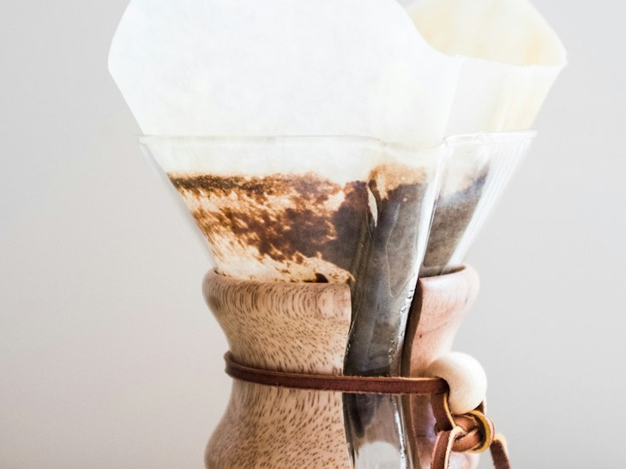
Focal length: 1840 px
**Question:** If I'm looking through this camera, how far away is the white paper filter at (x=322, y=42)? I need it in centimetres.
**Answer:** about 56.7 cm

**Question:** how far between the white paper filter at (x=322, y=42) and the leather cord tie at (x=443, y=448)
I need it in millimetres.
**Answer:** about 134 mm

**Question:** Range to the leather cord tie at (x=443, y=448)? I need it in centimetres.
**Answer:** about 58.8 cm

